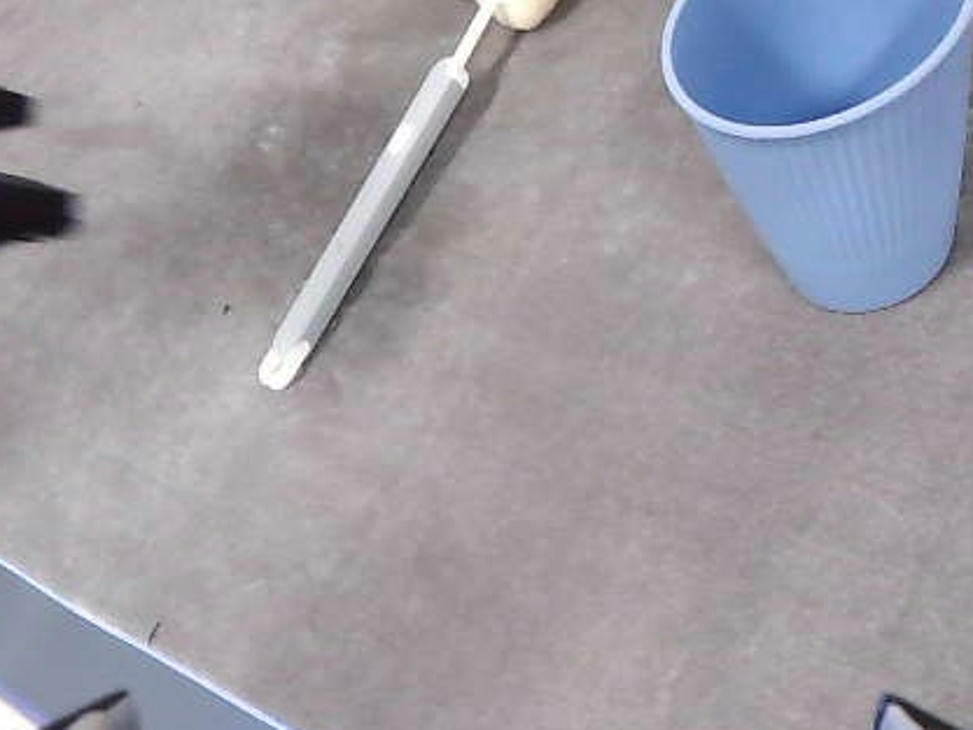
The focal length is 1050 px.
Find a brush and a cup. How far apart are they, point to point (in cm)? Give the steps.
Brush: pixel (362, 215), depth ~ 45.1 cm
Cup: pixel (829, 136), depth ~ 27.5 cm
Gap in the image plane ~ 14.9 cm
Depth gap = 45.1 - 27.5 = 17.6 cm
Distance = sqrt(gap in the image plane**2 + depth gap**2) = sqrt(14.9**2 + 17.6**2) = 23.1 cm
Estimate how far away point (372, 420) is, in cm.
42.9
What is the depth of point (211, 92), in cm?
56.0
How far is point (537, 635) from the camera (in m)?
0.362
